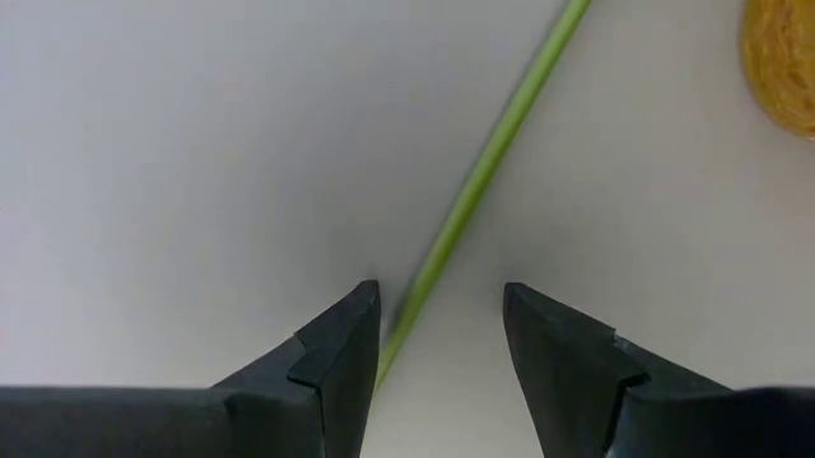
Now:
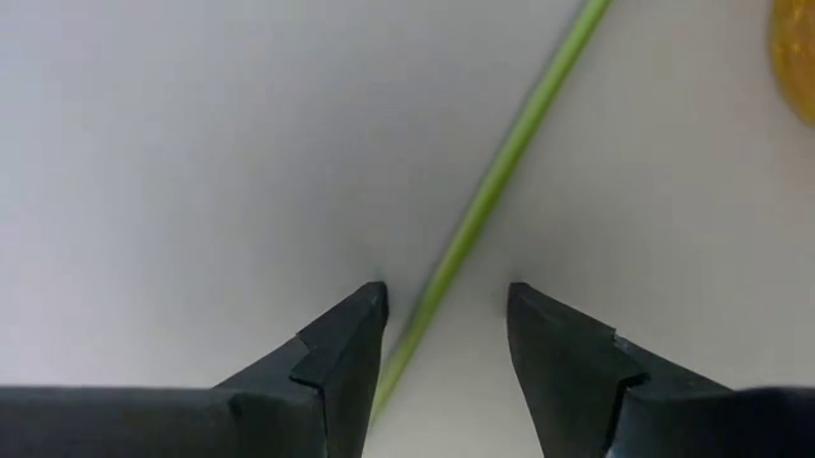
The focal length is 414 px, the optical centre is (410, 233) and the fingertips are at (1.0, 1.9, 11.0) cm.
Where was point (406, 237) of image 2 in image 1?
[393, 236]
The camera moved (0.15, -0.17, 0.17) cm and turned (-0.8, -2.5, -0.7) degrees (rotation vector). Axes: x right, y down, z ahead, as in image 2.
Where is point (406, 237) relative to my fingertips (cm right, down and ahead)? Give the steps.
Match in image 1: (393, 236)
Lens distortion: small
Without the rotation = (393, 236) rotated by (0.8, 2.5, 0.7) degrees = (411, 230)
Disparity in y = 230 - 237 = -7 px, too small to triangulate
Depth by eye ≈ 10.2 cm
Right of the camera = (x - centre x) * depth / focal length = (406 - 410) * 10.2 / 414 = -0.1 cm
Down from the camera = (y - centre y) * depth / focal length = (237 - 233) * 10.2 / 414 = 0.1 cm
Offset = (right, down, depth) - fingertips = (-0.1, 0.1, 10.2) - (1.0, 1.9, 11.0) = (-1.1, -1.8, -0.8) cm
Between the fingers? no
